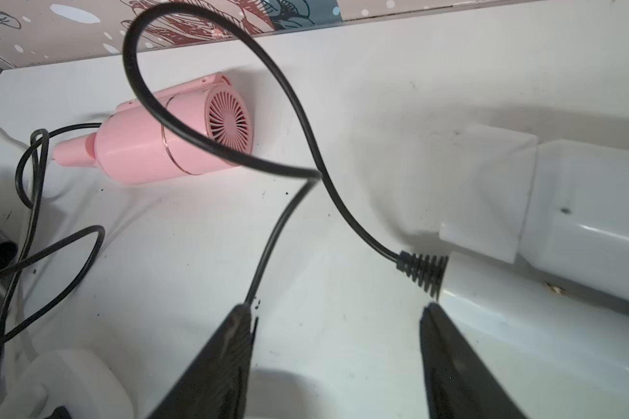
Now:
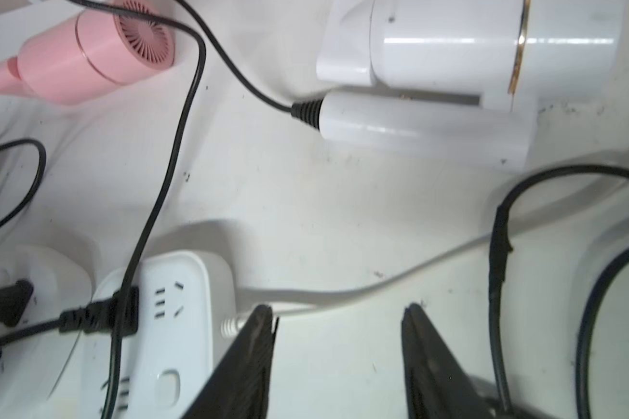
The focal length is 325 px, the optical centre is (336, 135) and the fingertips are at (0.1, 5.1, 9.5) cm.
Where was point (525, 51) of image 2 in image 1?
out of view
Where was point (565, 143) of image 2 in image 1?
out of view
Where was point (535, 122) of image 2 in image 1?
out of view
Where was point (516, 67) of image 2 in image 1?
out of view
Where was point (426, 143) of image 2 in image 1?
[599, 369]
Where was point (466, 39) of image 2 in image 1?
out of view
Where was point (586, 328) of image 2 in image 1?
out of view
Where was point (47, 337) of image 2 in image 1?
out of view
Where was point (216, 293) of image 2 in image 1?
out of view
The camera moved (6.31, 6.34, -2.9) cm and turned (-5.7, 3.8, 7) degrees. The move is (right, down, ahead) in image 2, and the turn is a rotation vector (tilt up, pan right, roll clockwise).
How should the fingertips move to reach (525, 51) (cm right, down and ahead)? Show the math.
In image 1: out of view, so can't triangulate
Estimated depth: about 16.0 cm
Right of the camera: about 9.3 cm
Down from the camera: about -3.9 cm
Offset = (right, down, depth) - fingertips = (9.3, -3.9, 16.0) - (0.1, 5.1, 9.5) = (9.2, -9.0, 6.5) cm
Would closing now pinch that exact spot? no
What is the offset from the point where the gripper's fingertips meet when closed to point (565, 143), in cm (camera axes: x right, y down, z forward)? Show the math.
In image 1: out of view, so can't triangulate
Estimated depth: about 19.1 cm
Right of the camera = (x - centre x) * depth / focal length = (565 - 336) * 19.1 / 325 = 13.5 cm
Down from the camera = (y - centre y) * depth / focal length = (143 - 135) * 19.1 / 325 = 0.5 cm
Offset = (right, down, depth) - fingertips = (13.5, 0.5, 19.1) - (0.1, 5.1, 9.5) = (13.4, -4.6, 9.6) cm
Would closing now pinch that exact spot? no
